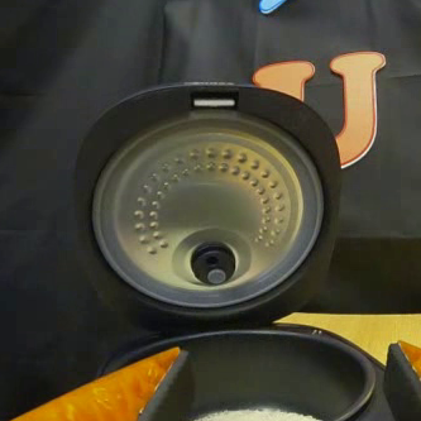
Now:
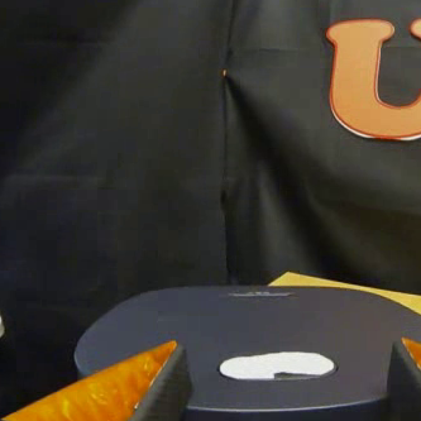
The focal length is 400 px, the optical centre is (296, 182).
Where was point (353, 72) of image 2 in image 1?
hidden
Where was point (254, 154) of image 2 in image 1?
hidden
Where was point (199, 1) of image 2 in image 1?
[129, 52]
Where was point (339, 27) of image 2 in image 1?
[263, 70]
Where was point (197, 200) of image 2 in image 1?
hidden
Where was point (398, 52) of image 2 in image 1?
[320, 89]
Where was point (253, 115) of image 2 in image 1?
hidden
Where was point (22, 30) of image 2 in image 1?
out of view
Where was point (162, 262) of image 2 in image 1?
[110, 310]
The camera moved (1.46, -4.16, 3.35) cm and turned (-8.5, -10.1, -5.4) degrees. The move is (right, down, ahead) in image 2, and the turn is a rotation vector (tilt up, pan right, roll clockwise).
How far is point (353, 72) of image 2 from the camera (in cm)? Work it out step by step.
Match in image 1: hidden, so can't triangulate
Depth ≈ 81.5 cm
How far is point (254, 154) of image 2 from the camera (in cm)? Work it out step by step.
Match in image 1: hidden, so can't triangulate
Depth ≈ 94.5 cm
